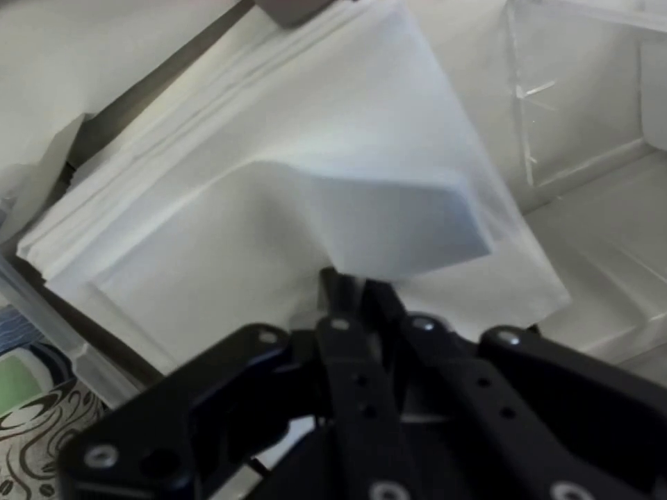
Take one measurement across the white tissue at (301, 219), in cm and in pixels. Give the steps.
Real size ≈ 12.8 cm
Endpoints: (105, 329), (472, 124)
Apparent size = √((472 − 105)² + (329 − 124)²) = 420 px
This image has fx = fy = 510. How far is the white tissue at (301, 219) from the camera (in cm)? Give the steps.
Depth = focal length × real size / apparent size = 510 × 12.8 / 420 = 15.5 cm
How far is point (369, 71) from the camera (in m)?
0.13
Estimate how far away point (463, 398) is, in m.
0.09
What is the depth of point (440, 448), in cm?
8.9
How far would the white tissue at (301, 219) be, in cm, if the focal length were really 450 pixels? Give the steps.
Depth = focal length × real size / apparent size = 450 × 12.8 / 420 = 13.7 cm
